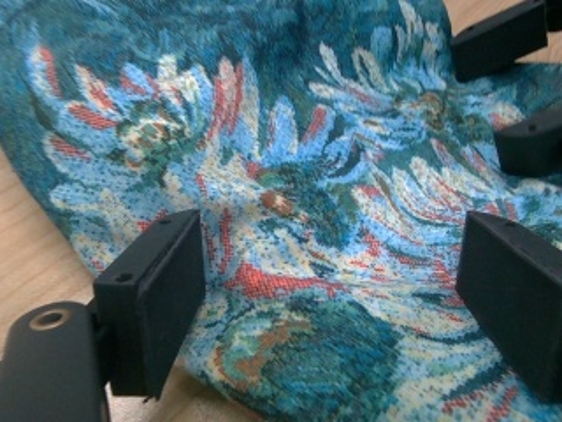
Input: What depth does the camera see the surface at x=188, y=113 at?
Output: 0.109 m
Input: How far is the surface at x=411, y=347 from me, looking through this camera?
Output: 0.074 m
Input: Can you tell if the surface at x=223, y=196 is more than 0.19 m away from the camera? True or false?
Output: False
Input: What's the distance to the surface at x=65, y=138 from the camera position?
Output: 0.103 m
Input: what is distance of the surface at x=202, y=187 to the camera
Output: 0.100 m
